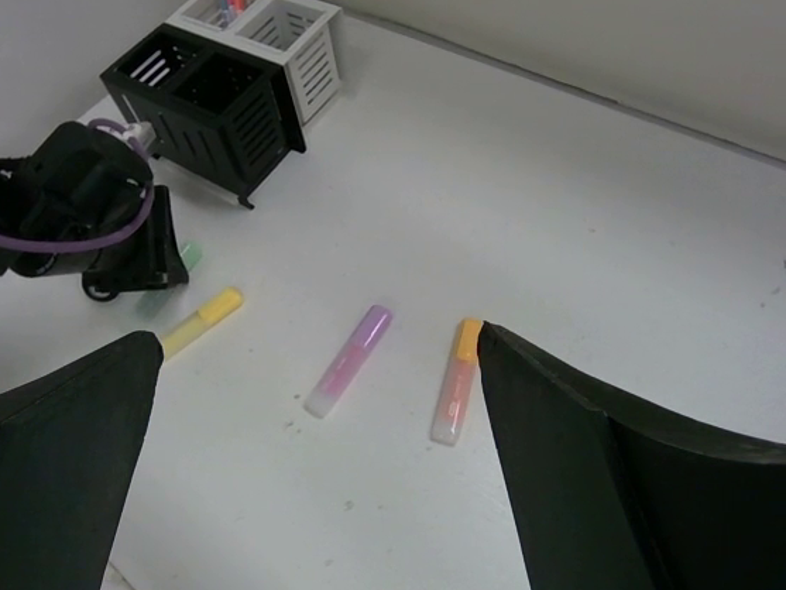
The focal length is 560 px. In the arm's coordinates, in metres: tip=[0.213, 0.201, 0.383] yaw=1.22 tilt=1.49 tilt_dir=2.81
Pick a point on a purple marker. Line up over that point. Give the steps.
Purple marker: pixel (345, 366)
Spot straight below the gripper: (398, 553)
Offset right in the image ≈ -0.040 m
Offset up in the image ≈ 0.158 m
Image right, in the arm's axes = (cos(yaw), sin(yaw)) = (cos(1.22), sin(1.22)) = (0.344, 0.939)
Image up, in the arm's axes = (-sin(yaw), cos(yaw)) = (-0.939, 0.344)
Move = offset right × image right + offset up × image up = -0.040 × (0.344, 0.939) + 0.158 × (-0.939, 0.344) = (-0.162, 0.017) m
New position = tip + move = (0.213, 0.201) + (-0.162, 0.017) = (0.051, 0.218) m
Distance to move = √((-0.162)² + 0.017²) = 0.163 m
Lined up before moving (within 0.02 m)? 0.163 ≥ 0.02, so no
